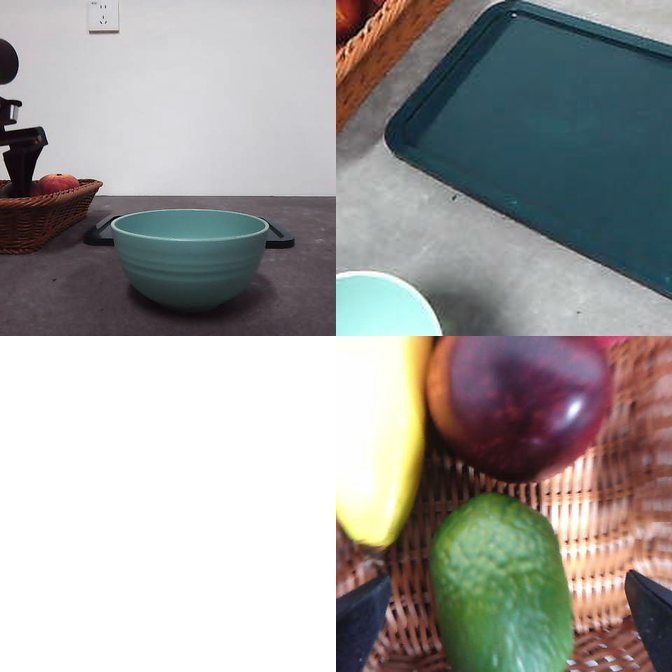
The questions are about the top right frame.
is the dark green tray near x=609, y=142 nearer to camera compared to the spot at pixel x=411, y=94 Yes.
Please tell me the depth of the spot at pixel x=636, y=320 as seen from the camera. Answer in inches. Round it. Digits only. 15
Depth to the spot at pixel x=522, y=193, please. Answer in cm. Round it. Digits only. 44
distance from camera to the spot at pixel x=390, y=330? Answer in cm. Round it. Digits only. 39
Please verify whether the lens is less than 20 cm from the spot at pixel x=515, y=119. No.
